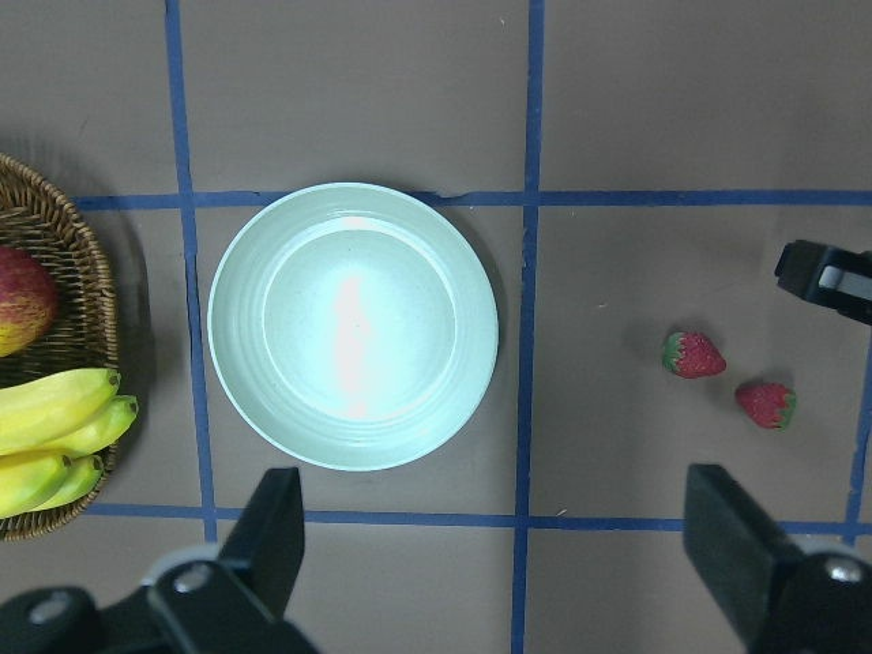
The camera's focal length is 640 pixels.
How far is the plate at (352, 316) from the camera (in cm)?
43.2
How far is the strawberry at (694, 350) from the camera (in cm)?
41.2
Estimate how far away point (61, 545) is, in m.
0.498
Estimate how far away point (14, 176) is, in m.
0.416
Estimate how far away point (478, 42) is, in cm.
40.9
